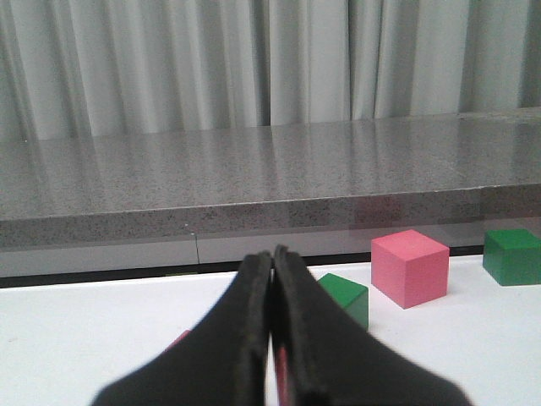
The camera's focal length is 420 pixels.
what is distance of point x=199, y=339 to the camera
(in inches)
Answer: ~2.8 in
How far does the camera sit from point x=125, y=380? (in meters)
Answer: ~0.058 m
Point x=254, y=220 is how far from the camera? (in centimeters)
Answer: ~53.5 cm
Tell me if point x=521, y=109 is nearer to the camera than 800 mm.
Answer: No
